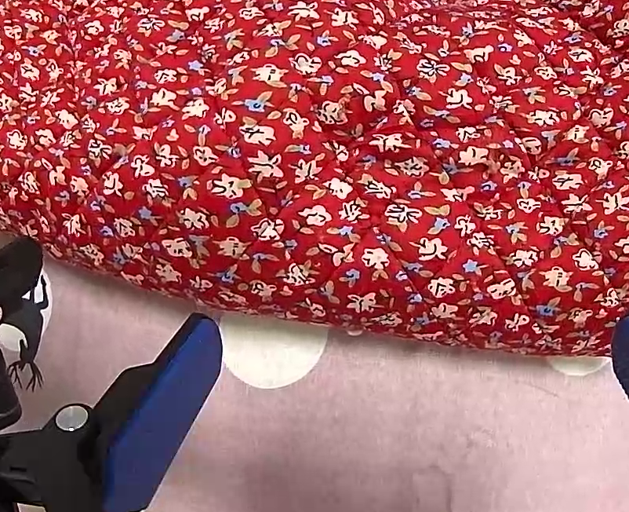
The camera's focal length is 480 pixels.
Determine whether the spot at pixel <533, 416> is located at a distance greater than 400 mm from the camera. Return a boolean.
false
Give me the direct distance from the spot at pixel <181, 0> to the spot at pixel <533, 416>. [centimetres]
29.1 cm
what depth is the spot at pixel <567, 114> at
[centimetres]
18.8 cm
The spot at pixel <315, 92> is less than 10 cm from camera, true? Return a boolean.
false
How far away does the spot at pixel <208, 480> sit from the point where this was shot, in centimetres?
26.5 cm
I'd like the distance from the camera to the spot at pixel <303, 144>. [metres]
0.190 m
